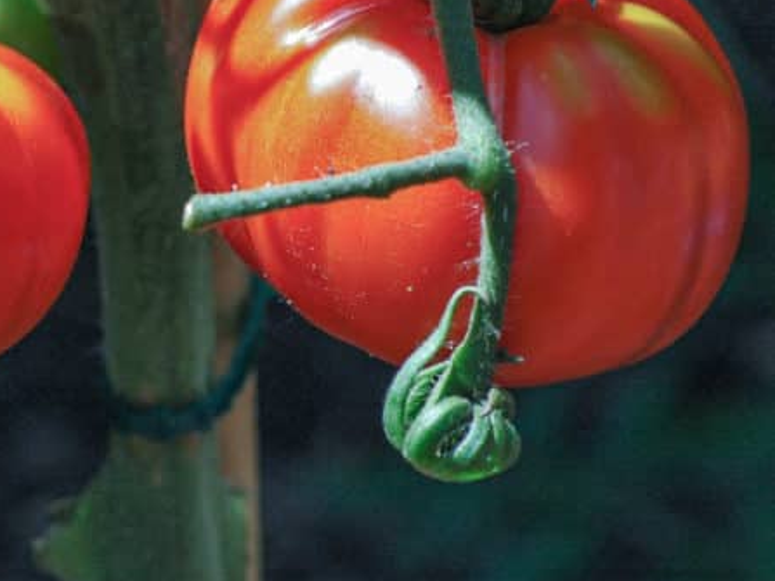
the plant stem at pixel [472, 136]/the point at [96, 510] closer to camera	the plant stem at pixel [472, 136]
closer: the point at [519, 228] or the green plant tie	the point at [519, 228]
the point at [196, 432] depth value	521 mm
